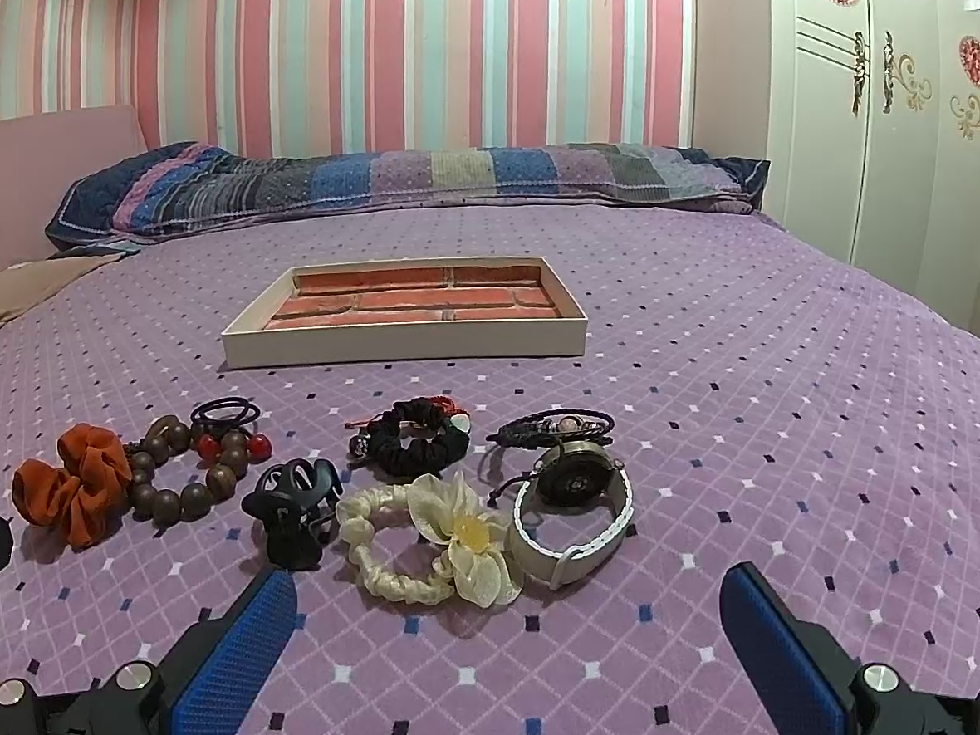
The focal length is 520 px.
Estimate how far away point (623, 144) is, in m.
1.610
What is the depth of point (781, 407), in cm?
35.8
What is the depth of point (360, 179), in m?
1.193
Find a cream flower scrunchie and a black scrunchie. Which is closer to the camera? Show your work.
Cream flower scrunchie: at (450, 517), depth ≈ 22.6 cm
Black scrunchie: at (376, 442), depth ≈ 29.8 cm
Depths: 22.6 < 29.8
Closer: cream flower scrunchie
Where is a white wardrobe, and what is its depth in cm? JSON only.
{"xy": [893, 172], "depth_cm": 119.4}
